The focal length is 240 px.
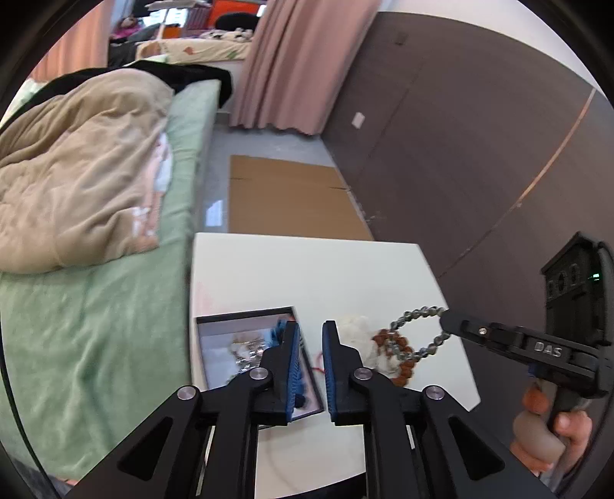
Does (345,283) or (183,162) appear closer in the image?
(345,283)

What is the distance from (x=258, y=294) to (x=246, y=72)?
1.439 meters

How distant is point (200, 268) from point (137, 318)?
0.112 m

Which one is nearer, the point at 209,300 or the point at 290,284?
the point at 209,300

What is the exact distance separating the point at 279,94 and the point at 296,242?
1417mm

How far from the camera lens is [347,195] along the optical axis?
1323mm

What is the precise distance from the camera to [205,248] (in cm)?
32.1

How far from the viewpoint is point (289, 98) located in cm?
127.9

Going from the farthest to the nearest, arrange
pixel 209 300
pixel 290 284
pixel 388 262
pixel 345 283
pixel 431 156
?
pixel 431 156, pixel 388 262, pixel 345 283, pixel 290 284, pixel 209 300

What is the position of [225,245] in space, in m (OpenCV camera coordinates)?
(-0.123, -0.032, 0.335)

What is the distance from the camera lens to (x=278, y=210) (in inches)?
42.21

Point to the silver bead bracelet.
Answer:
(414, 330)

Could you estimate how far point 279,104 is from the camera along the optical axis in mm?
1329

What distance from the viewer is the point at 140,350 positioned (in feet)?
0.700

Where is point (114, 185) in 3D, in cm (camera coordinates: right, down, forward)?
(-31.5, -13.2, 26.9)

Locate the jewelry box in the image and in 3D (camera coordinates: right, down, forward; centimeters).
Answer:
(245, 345), at (-7.4, 9.2, 26.0)

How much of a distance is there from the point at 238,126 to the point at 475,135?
4.914ft

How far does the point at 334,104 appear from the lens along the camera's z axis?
1443mm

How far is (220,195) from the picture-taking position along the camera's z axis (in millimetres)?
1017
